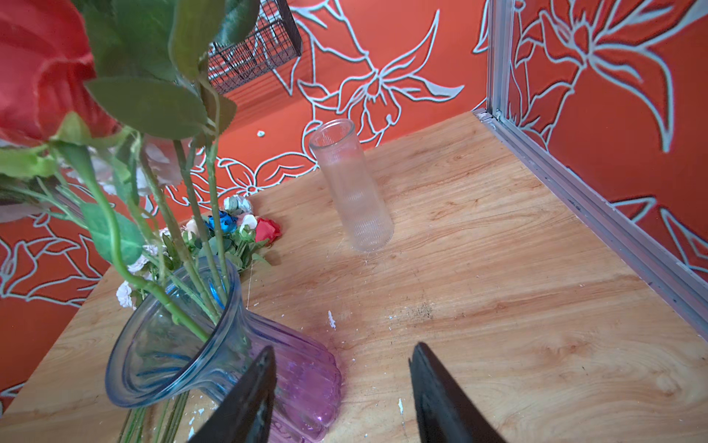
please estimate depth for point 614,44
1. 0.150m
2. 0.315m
2. 0.315m
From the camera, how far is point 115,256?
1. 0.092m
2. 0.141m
2. 0.141m
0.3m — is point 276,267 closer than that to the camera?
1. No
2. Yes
1. No
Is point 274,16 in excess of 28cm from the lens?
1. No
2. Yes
2. Yes
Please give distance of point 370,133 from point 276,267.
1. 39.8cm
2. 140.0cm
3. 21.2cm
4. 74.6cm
1. 39.8cm
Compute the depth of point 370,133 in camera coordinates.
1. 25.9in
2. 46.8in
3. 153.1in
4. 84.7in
1. 25.9in
